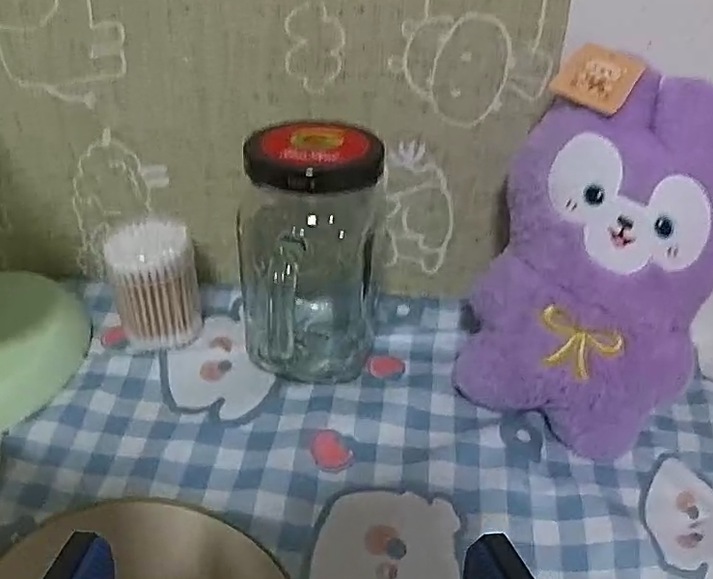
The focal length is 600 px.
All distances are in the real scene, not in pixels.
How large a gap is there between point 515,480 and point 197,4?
1.066 feet

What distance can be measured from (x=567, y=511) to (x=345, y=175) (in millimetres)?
205

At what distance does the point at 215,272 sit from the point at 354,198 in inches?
6.72

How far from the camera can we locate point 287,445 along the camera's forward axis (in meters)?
0.310

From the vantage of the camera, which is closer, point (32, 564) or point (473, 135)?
point (32, 564)

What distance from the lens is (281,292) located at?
30.4 cm

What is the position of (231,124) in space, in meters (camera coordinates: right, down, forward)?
(-0.076, -0.107, 0.362)

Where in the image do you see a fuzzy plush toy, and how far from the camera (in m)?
[602, 275], 0.281 m

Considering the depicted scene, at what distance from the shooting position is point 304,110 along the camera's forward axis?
35.5 centimetres

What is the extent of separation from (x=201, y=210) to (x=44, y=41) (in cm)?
16.2

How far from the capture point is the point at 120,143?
370mm

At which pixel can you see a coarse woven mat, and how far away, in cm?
(245, 43), 33.2 cm

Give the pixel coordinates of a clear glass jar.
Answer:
(310, 285)

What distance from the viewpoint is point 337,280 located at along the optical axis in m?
0.303

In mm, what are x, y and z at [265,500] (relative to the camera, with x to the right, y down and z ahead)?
(-44, 104, 280)

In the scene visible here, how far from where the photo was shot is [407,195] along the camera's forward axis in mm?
383

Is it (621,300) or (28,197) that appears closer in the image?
(621,300)

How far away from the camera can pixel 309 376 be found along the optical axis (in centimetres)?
34.7

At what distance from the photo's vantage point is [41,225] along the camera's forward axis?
408 millimetres

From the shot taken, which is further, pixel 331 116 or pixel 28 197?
pixel 28 197
